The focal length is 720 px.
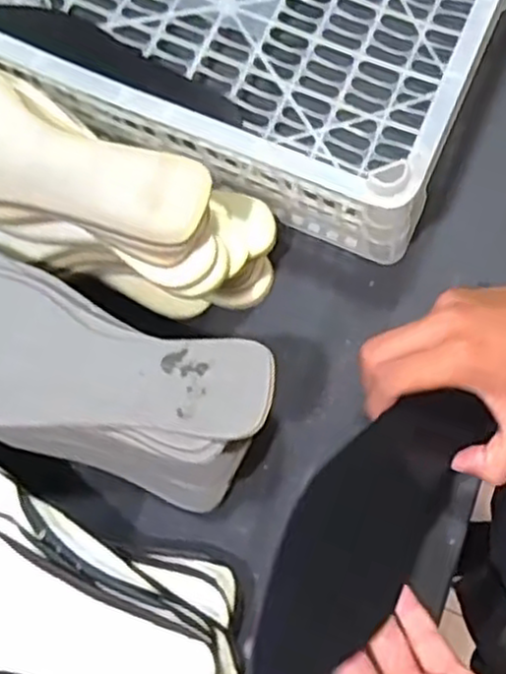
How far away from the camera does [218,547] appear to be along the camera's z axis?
53.9cm

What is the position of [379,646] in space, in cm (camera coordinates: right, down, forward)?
(7.0, 16.2, 39.2)

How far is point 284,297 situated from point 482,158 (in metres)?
0.193

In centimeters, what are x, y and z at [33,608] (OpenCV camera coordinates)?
(-12.6, 16.0, 47.6)

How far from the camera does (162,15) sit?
607mm

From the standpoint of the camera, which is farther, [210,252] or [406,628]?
[210,252]

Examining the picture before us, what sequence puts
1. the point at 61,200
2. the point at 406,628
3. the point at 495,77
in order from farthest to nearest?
1. the point at 495,77
2. the point at 61,200
3. the point at 406,628

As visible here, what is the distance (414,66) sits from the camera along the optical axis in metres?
0.566

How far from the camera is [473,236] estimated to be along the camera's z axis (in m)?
0.539

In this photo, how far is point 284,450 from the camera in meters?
0.548

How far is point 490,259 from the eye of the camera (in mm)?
535

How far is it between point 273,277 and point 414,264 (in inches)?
4.33

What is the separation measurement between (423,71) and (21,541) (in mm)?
448

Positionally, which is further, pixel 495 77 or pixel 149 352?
pixel 495 77

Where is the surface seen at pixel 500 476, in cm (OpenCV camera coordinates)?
(14.6, 8.0, 41.2)

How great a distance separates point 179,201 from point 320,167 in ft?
0.287

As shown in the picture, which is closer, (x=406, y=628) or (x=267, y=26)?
(x=406, y=628)

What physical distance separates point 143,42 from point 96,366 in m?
0.298

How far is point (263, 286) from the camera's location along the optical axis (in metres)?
0.552

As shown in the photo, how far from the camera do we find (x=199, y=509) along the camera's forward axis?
53.3cm

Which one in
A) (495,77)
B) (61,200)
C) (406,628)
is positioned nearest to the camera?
(406,628)

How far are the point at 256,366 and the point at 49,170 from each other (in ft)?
0.568

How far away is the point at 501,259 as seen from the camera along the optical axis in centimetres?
53.3
